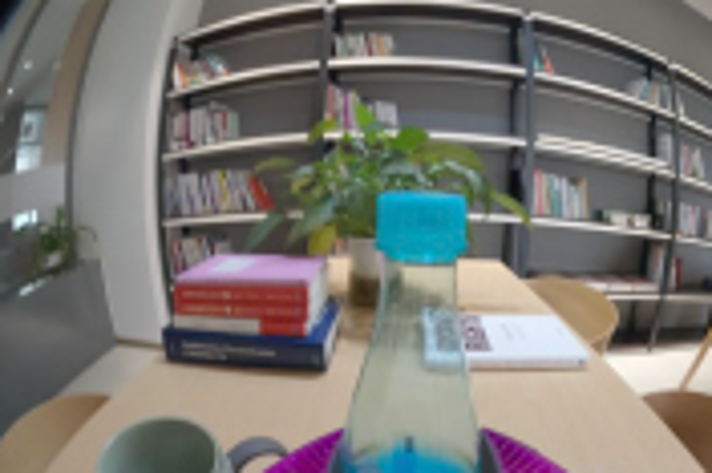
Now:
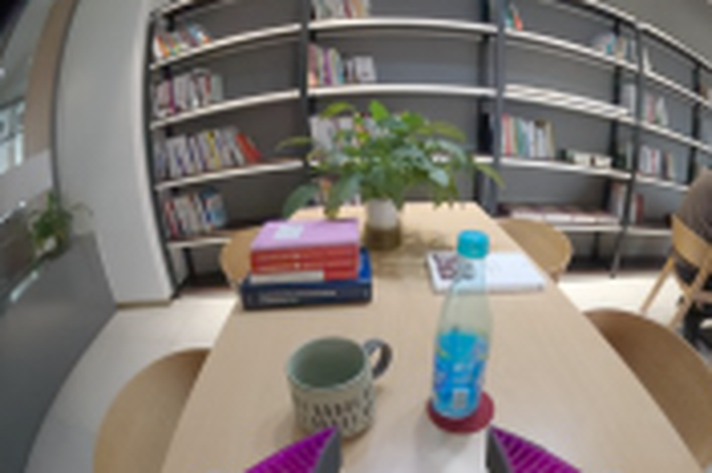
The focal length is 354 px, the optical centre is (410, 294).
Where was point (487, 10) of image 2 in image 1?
[516, 53]
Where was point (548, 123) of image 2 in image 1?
[582, 180]
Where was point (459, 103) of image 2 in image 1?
[487, 155]
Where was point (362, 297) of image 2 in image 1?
[310, 364]
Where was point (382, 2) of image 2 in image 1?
[406, 42]
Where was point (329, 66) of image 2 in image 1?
[349, 109]
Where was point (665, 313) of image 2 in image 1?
[709, 387]
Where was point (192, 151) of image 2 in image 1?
[203, 191]
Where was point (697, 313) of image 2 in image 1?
out of view
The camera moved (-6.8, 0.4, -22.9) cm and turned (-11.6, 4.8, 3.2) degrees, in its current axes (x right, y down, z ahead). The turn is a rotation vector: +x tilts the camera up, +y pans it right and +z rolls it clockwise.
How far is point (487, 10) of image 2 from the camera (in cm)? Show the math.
Same point in image 1: (516, 53)
Lens distortion: too large to triangulate
Depth ~ 163.4 cm
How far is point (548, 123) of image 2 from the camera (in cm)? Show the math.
Same point in image 1: (582, 180)
Lens distortion: too large to triangulate
Depth ~ 199.5 cm
